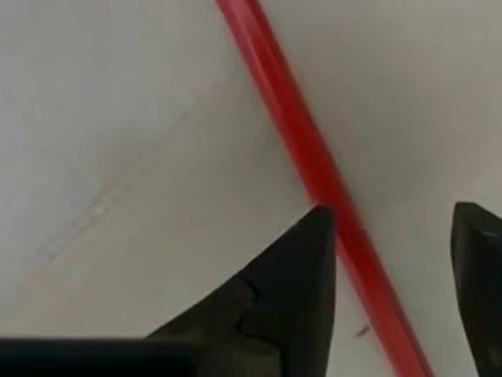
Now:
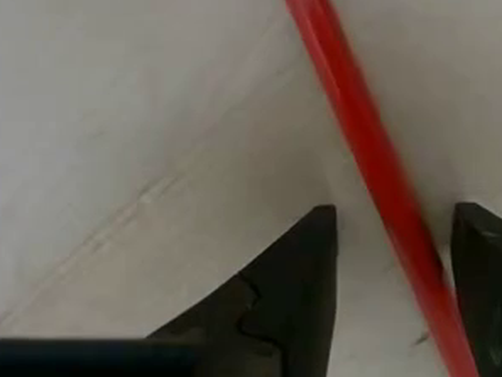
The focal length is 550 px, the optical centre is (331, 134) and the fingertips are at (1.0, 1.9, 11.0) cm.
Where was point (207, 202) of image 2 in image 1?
[157, 212]
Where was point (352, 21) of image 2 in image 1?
[289, 41]
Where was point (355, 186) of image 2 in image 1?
[296, 192]
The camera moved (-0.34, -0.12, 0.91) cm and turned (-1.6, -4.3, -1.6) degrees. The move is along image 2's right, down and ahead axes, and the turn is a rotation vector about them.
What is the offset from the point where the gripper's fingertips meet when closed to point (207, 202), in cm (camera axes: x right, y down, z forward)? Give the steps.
Match in image 1: (157, 212)
Lens distortion: small
Corrected for the turn = (157, 212) rotated by (1.6, 4.3, 1.6) degrees = (200, 191)
Parallax in y = 191 - 202 = -11 px
Pixels from centre = 191 - 134 = 57 px
Depth = (focal length * move down - pixels from centre * move ahead) / parallax = (550 * (-0.12) - 57 * 0.91) / (-11) = (-66 - 51.87) / (-11) = -117.87 / (-11) = 10.7 cm
Right of the camera = (x - centre x) * depth / focal length = (207 - 331) * 10.7 / 550 = -2.4 cm
Down from the camera = (y - centre y) * depth / focal length = (202 - 134) * 10.7 / 550 = 1.3 cm
From the fingertips = (right, down, depth) - fingertips = (-2.4, 1.3, 10.7) - (1.0, 1.9, 11.0) = (-3.4, -0.6, -0.3) cm
Between the fingers? maybe
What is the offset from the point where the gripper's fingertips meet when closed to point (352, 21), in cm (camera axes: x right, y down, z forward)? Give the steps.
Match in image 1: (289, 41)
Lens distortion: small
Corrected for the turn = (289, 41) rotated by (1.6, 4.3, 1.6) degrees = (333, 25)
Parallax in x = 333 - 352 = -19 px
Pixels from centre = 333 - 331 = 2 px
Depth = (focal length * move right - pixels from centre * move ahead) / parallax = (550 * (-0.34) - 2 * 0.91) / (-19) = (-187 - 1.82) / (-19) = -188.82 / (-19) = 9.9 cm
Right of the camera = (x - centre x) * depth / focal length = (352 - 331) * 9.9 / 550 = 0.4 cm
Down from the camera = (y - centre y) * depth / focal length = (21 - 134) * 9.9 / 550 = -2.0 cm
From the fingertips = (right, down, depth) - fingertips = (0.4, -2.0, 9.9) - (1.0, 1.9, 11.0) = (-0.6, -3.9, -1.1) cm
Between the fingers? no
